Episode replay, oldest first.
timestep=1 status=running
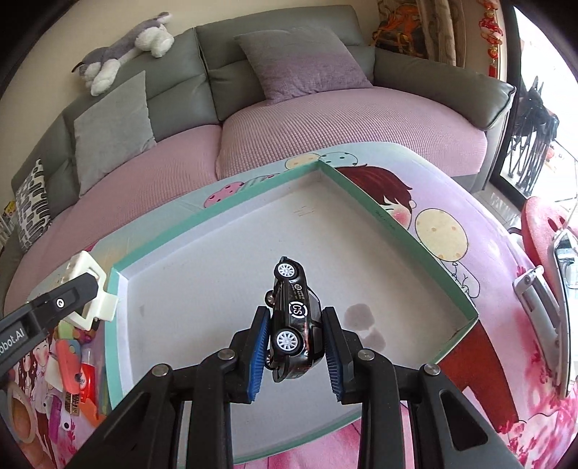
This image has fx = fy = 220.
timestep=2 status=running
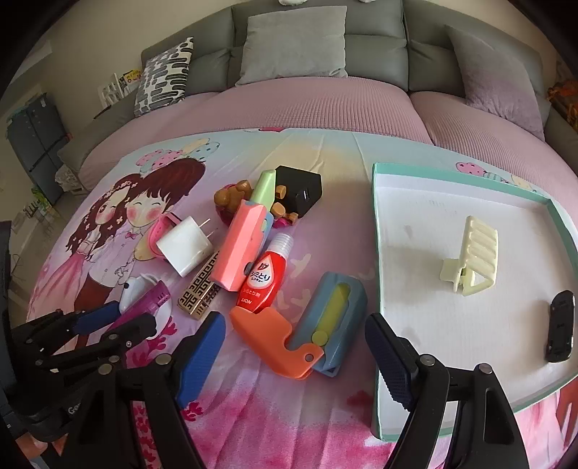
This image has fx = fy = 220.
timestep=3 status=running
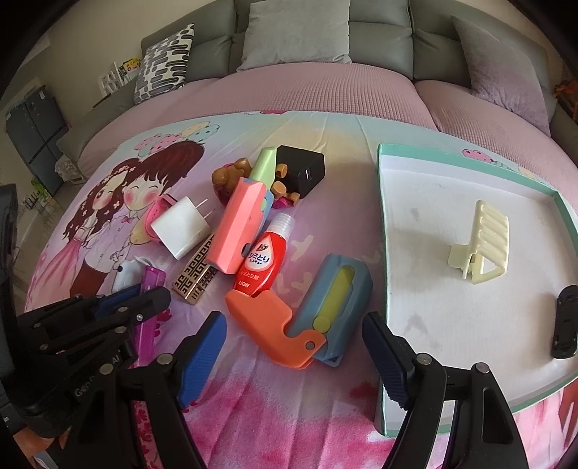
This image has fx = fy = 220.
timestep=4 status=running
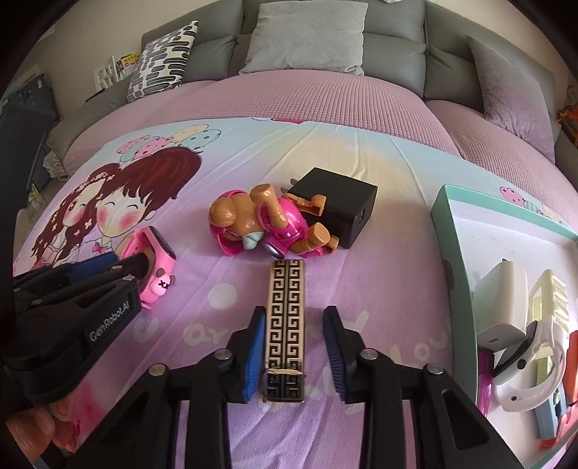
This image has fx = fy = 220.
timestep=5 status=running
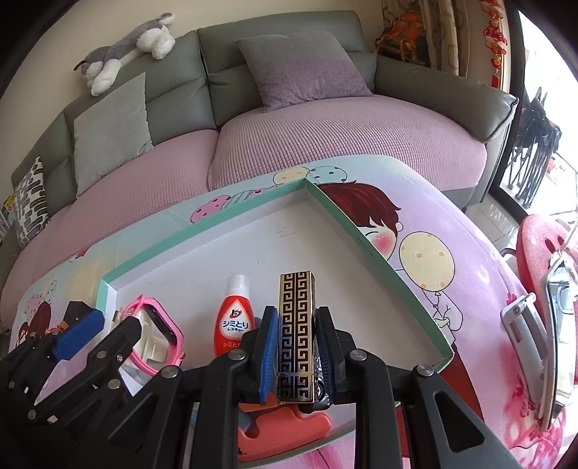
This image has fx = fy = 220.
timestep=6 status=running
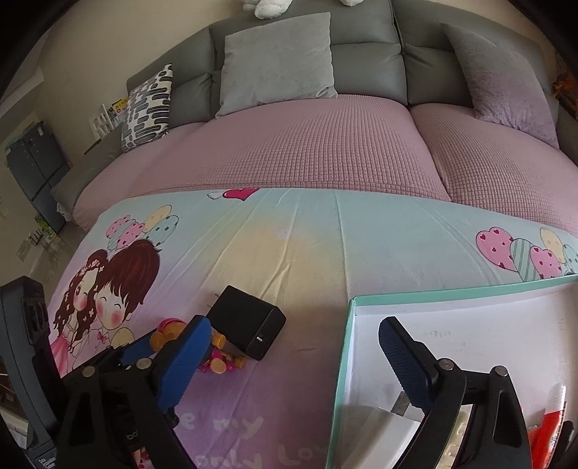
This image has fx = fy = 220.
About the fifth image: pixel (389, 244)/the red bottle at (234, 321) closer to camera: the red bottle at (234, 321)
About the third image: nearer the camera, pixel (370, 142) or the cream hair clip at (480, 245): the cream hair clip at (480, 245)
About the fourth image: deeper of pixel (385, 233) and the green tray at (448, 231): pixel (385, 233)
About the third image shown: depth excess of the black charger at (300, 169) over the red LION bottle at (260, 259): 26 millimetres
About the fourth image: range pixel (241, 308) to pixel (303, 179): 96 millimetres
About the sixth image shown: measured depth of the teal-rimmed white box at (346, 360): 121 millimetres
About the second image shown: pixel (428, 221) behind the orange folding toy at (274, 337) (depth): 48 millimetres
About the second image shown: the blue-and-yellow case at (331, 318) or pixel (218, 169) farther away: pixel (218, 169)
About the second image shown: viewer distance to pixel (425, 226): 183 millimetres
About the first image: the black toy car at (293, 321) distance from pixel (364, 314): 80 millimetres
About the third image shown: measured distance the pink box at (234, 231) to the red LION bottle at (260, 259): 27 millimetres
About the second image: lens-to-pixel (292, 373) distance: 122 millimetres
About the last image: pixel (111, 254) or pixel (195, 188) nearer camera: pixel (111, 254)
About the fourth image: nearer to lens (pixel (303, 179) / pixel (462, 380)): pixel (462, 380)
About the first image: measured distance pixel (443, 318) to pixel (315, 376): 109 millimetres
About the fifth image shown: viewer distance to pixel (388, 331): 155 millimetres
